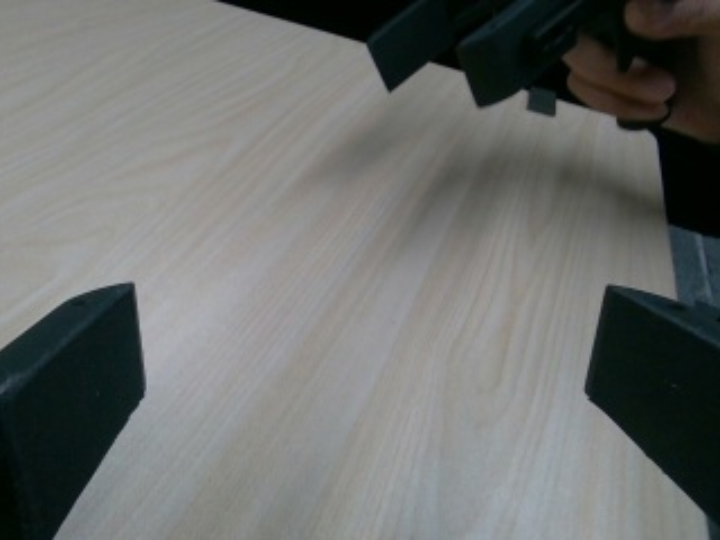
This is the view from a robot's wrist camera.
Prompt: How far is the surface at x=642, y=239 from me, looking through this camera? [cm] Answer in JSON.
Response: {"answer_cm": 26.2}

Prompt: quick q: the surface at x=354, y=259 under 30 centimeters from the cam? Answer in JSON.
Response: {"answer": true}

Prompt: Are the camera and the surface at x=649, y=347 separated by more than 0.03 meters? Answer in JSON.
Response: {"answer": true}

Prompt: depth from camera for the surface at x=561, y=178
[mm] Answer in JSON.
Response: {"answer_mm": 297}

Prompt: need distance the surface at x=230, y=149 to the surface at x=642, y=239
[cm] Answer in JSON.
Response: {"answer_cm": 22.0}

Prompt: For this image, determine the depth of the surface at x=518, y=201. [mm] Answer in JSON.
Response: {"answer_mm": 269}

